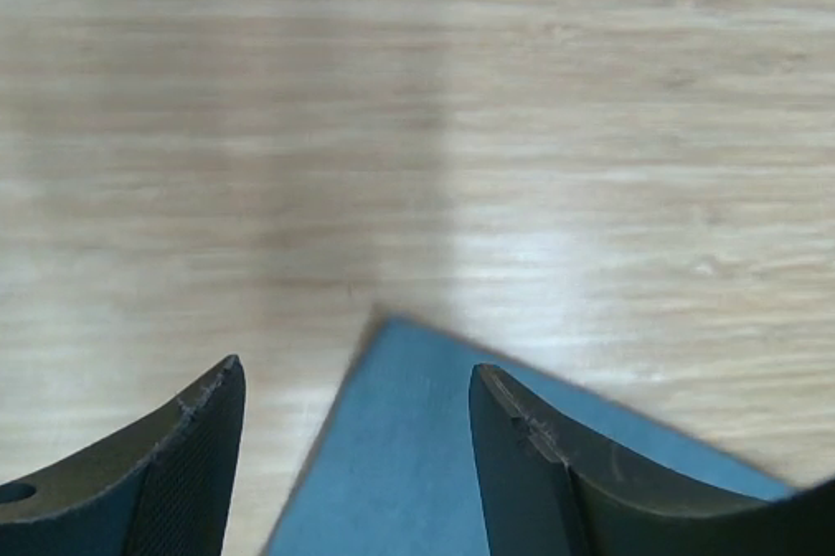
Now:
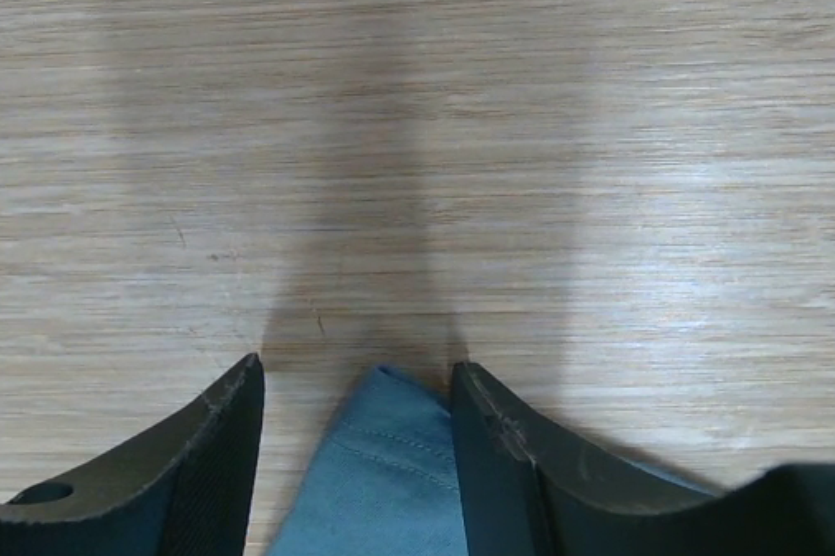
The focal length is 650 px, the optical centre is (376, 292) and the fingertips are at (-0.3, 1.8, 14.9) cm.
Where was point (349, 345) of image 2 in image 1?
[371, 309]
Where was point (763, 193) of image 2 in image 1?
[665, 188]
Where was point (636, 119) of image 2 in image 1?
[581, 133]
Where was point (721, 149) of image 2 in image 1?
[637, 156]
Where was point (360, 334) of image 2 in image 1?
[382, 299]
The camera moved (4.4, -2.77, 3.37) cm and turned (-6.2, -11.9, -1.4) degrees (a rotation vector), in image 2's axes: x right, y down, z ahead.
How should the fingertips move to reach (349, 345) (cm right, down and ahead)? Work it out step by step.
In image 1: (371, 309)
Lens distortion: small
With the camera's turn undone = (371, 309) rotated by (6.2, 11.9, 1.4) degrees = (509, 239)
Disparity in x = 509 - 349 = 160 px
Pixels from centre = 509 - 376 = 133 px
Depth = (focal length * move right - pixels from centre * move ahead) / disparity = (650 * 4.4 - 133 * 3.37) / 160 = (2860 - 448.21) / 160 = 2411.79 / 160 = 15.1 cm
Right of the camera = (x - centre x) * depth / focal length = (349 - 376) * 15.1 / 650 = -0.6 cm
Down from the camera = (y - centre y) * depth / focal length = (345 - 292) * 15.1 / 650 = 1.2 cm
From the fingertips = (right, down, depth) - fingertips = (-0.6, 1.2, 15.1) - (-0.3, 1.8, 14.9) = (-0.3, -0.6, 0.2) cm
Between the fingers? maybe
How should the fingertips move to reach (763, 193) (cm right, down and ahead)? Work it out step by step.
In image 1: (665, 188)
Lens distortion: small
With the camera's turn undone = (665, 188) rotated by (6.2, 11.9, 1.4) degrees = (860, 105)
Disparity in x = 860 - 763 = 97 px
Pixels from centre = 860 - 376 = 484 px
Depth = (focal length * move right - pixels from centre * move ahead) / disparity = (650 * 4.4 - 484 * 3.37) / 97 = (2860 - 1631.08) / 97 = 1228.92 / 97 = 12.7 cm
Right of the camera = (x - centre x) * depth / focal length = (763 - 376) * 12.7 / 650 = 7.6 cm
Down from the camera = (y - centre y) * depth / focal length = (193 - 292) * 12.7 / 650 = -1.9 cm
From the fingertips = (right, down, depth) - fingertips = (7.6, -1.9, 12.7) - (-0.3, 1.8, 14.9) = (7.9, -3.7, -2.2) cm
Between the fingers? no
